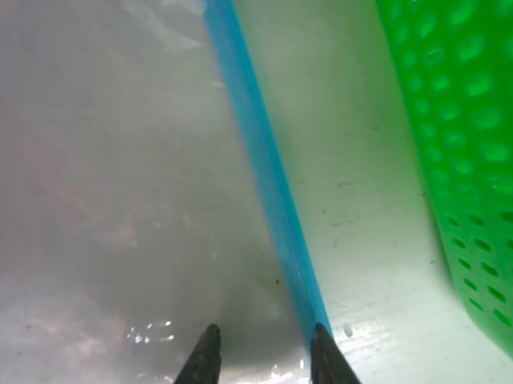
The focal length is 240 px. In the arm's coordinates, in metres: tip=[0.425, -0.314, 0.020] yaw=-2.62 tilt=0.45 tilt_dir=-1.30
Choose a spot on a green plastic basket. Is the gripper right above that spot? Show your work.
Green plastic basket: pixel (504, 56)
Going straight down, the gripper lands at: (264, 330)
Gap right in the picture ≈ 0.053 m
Gap up in the picture ≈ 0.084 m
Picture right, in the arm's axes = (cos(yaw), sin(yaw)) = (cos(-2.62), sin(-2.62)) = (-0.867, -0.498)
Picture up, in the arm's axes = (-sin(yaw), cos(yaw)) = (0.498, -0.867)
Move = gap right × picture right + gap up × picture up = 0.053 × (-0.867, -0.498) + 0.084 × (0.498, -0.867) = (-0.004, -0.099) m
New position = tip + move = (0.425, -0.314) + (-0.004, -0.099) = (0.421, -0.413) m
Length of the move = √((-0.004)² + (-0.099)²) = 0.099 m
Lined up (within 0.02 m)? 0.099 ≥ 0.02, so no
